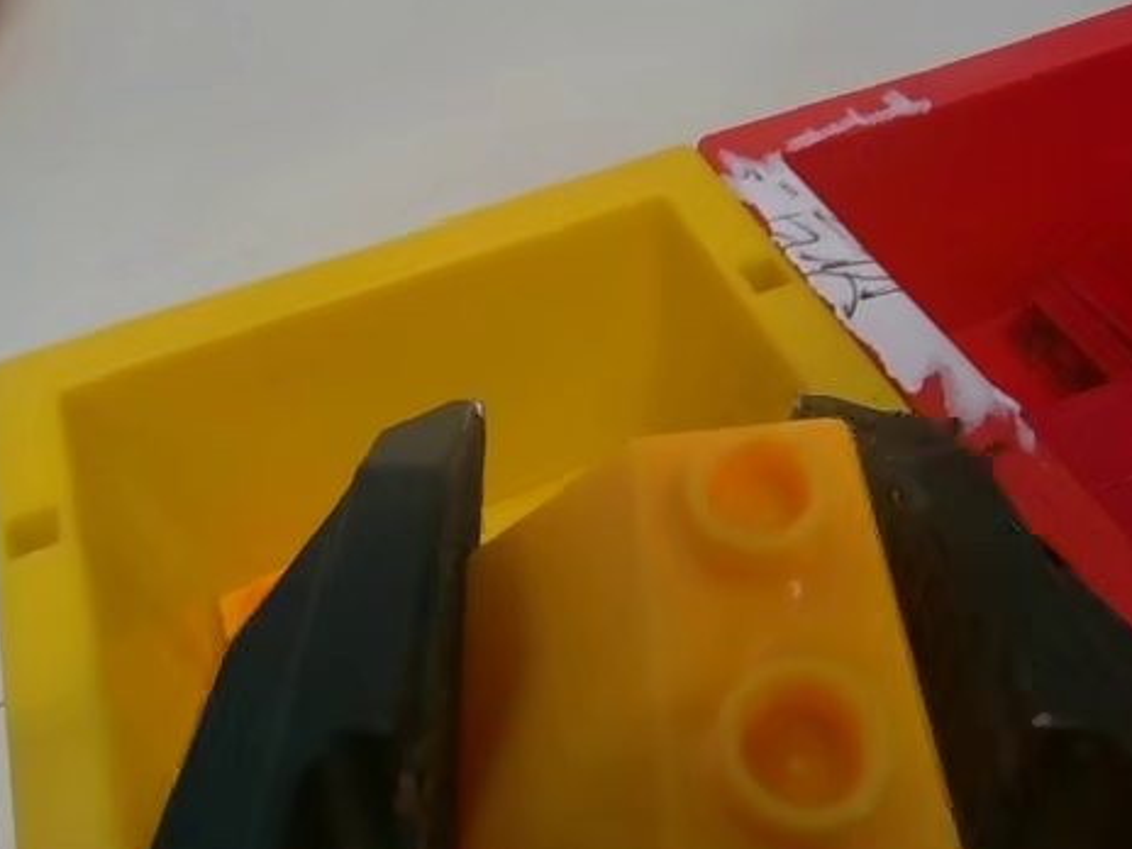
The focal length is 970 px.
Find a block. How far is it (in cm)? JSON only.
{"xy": [696, 735], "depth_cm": 6.3}
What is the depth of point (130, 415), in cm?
15.5
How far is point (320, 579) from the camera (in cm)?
7.2
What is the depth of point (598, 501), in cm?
7.6
